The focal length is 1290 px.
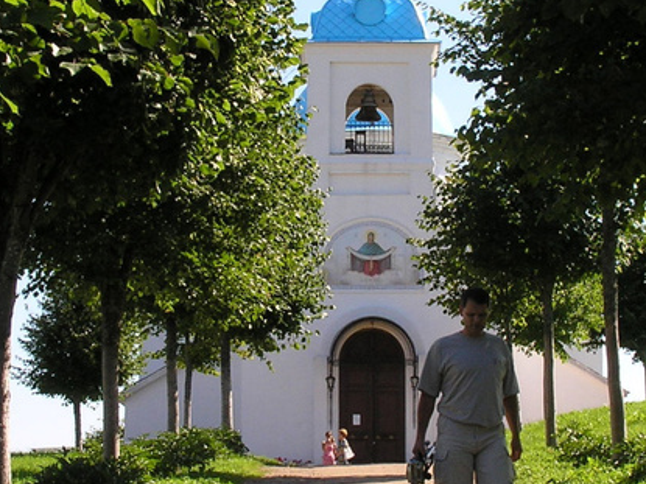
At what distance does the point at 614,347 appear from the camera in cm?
1541

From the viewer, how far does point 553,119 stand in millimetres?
8173

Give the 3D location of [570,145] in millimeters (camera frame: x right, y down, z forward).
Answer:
(1615, -629, 8360)

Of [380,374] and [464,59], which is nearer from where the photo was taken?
[464,59]

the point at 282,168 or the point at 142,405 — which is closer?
the point at 282,168

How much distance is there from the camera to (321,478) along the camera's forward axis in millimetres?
22333

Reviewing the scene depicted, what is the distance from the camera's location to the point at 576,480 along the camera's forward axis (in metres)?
13.7

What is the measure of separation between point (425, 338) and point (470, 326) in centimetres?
2996

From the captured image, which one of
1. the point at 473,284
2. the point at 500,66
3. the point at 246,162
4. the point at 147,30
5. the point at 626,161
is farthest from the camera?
the point at 473,284

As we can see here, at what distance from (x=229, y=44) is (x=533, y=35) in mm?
3185

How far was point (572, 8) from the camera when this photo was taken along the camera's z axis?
205 inches

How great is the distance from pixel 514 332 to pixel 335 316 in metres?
13.7

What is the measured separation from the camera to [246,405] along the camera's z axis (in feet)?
126

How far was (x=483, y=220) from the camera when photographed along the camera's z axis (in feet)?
64.2

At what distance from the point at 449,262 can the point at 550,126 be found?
41.7 feet

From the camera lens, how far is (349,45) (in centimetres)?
3807

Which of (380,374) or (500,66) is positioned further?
(380,374)

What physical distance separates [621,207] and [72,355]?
85.3 feet

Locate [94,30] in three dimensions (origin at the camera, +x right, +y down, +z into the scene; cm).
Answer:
(-119, -111, 679)

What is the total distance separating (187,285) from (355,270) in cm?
2338

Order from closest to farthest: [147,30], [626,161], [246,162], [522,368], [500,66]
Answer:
[147,30], [626,161], [500,66], [246,162], [522,368]

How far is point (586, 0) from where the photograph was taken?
5.16 metres

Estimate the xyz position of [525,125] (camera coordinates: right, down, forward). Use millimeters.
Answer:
(1350, -778, 8555)
